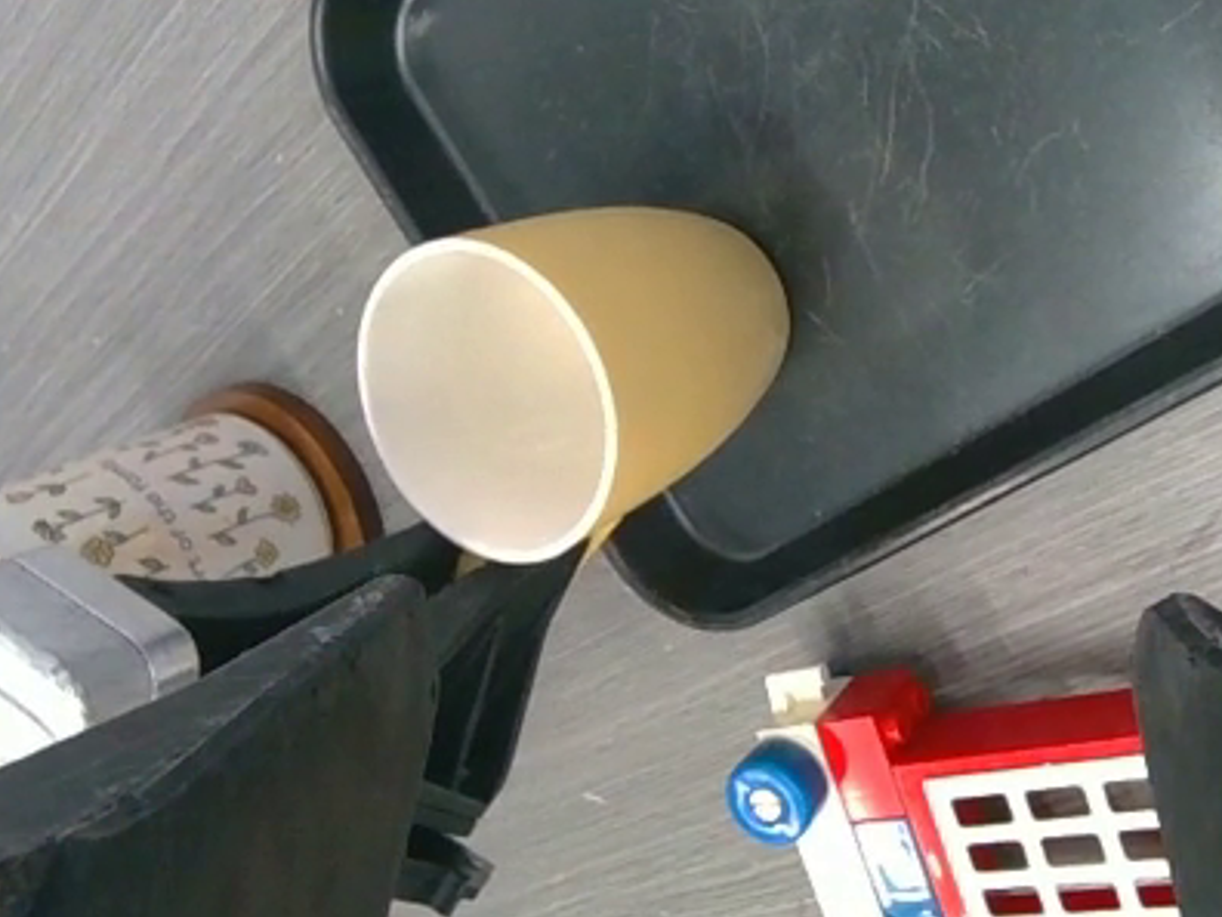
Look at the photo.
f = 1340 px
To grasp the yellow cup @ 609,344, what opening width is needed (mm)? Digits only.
74
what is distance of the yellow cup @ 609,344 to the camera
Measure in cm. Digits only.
30.6
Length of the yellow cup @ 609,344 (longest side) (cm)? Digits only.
11.6
